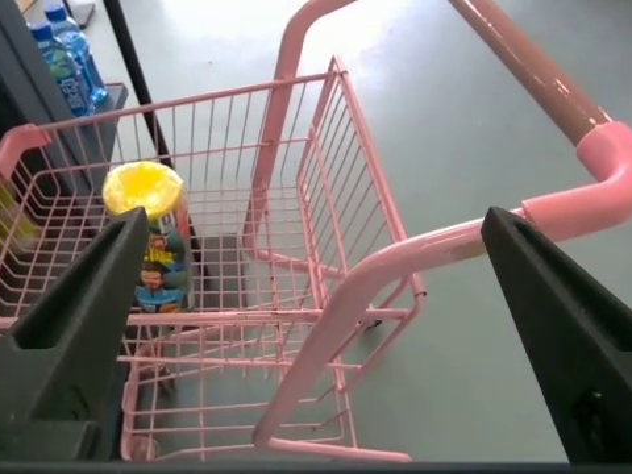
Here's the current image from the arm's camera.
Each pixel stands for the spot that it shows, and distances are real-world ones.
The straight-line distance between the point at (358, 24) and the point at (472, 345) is 1.92 metres.
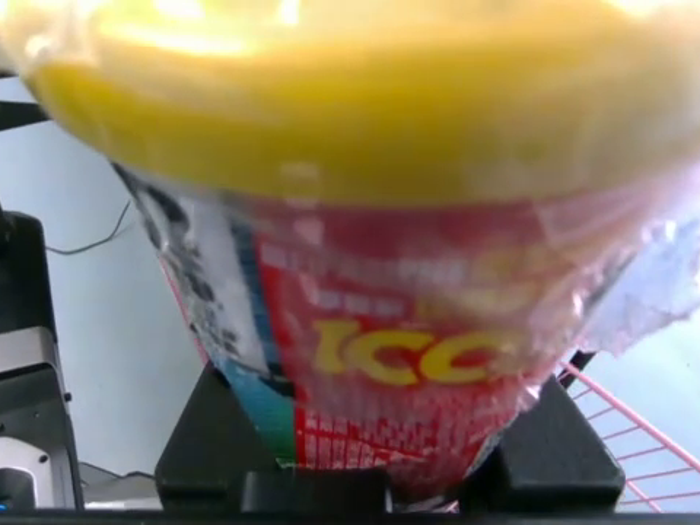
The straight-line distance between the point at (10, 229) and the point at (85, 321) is 0.98 metres.
